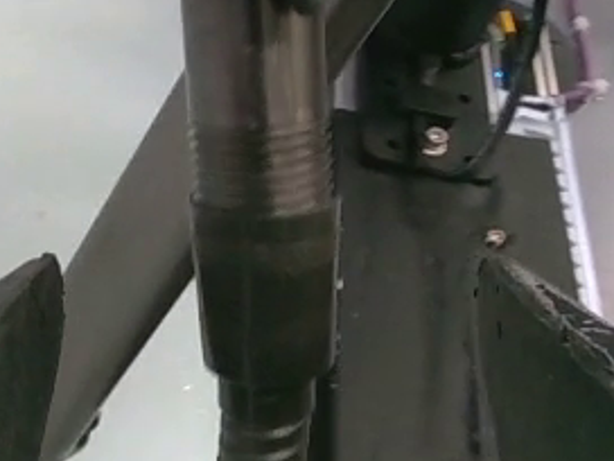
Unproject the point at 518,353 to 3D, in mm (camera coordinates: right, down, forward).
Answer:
(28, 16, 122)

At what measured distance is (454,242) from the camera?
407 millimetres

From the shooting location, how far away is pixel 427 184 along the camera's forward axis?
0.423 meters

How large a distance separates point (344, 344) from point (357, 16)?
0.225 metres

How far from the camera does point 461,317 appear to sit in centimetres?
38.8

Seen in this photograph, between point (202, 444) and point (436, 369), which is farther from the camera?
point (436, 369)

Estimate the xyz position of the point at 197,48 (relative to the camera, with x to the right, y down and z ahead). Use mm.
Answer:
(-15, -24, 116)

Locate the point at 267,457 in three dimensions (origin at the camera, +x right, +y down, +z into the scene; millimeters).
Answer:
(-6, 35, 138)

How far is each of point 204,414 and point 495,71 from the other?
24.8cm

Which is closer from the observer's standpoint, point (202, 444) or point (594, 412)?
point (594, 412)

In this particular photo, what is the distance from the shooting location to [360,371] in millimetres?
362

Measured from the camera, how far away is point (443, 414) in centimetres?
36.1

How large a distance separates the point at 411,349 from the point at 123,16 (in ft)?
0.699

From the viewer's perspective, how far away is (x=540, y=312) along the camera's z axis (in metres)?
0.115

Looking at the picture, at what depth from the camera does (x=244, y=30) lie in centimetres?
11.1

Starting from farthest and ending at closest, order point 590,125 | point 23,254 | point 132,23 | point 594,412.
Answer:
point 590,125
point 132,23
point 23,254
point 594,412

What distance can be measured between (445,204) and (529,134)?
77 mm

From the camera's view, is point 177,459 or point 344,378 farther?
point 344,378

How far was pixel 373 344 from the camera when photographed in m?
0.370

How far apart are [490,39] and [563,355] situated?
39.9cm

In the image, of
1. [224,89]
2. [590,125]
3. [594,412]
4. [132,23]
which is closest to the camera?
[594,412]

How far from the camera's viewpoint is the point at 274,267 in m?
0.123

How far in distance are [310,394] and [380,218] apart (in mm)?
270
